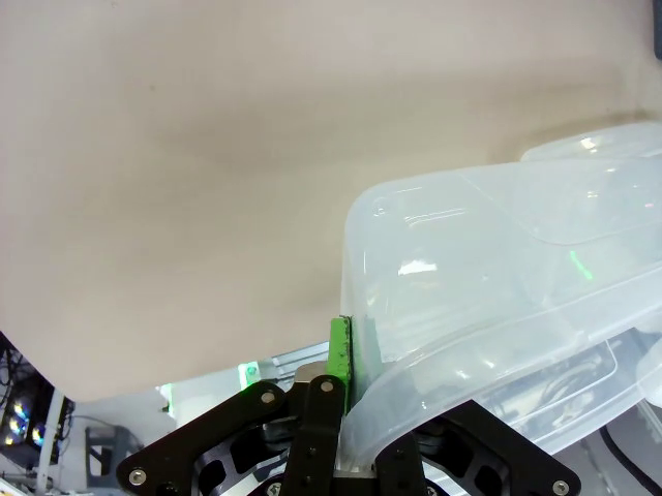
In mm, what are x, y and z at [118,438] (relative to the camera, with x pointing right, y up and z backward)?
(-1339, -1169, -1897)

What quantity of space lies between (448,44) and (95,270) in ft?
1.299

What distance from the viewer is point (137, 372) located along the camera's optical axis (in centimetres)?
42.4

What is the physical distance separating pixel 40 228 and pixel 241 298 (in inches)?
8.84

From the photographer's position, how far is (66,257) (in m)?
0.312

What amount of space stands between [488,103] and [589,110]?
156 mm

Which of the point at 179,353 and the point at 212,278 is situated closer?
the point at 212,278

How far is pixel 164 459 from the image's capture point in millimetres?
77

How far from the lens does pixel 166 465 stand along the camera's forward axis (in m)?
0.075

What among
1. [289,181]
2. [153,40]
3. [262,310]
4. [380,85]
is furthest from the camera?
[262,310]

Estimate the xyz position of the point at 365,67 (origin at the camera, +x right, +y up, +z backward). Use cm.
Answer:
(2.8, 15.2, -28.0)

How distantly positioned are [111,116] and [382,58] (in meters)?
0.226

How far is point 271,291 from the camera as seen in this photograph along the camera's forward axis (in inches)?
15.52

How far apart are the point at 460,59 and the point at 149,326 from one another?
1.378 ft

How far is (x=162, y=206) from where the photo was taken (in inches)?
12.22

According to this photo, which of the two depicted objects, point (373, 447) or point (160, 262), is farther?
point (160, 262)

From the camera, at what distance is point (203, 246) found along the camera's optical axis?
0.344 meters

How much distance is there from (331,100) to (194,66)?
0.373 ft

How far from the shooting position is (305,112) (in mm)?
292

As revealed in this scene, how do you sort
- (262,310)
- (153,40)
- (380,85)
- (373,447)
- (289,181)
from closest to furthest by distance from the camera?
1. (373,447)
2. (153,40)
3. (380,85)
4. (289,181)
5. (262,310)

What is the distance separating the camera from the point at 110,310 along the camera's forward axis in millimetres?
359

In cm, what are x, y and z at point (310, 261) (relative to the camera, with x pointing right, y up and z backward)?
(-2.0, -0.9, -38.3)

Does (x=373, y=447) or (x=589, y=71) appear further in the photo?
(x=589, y=71)
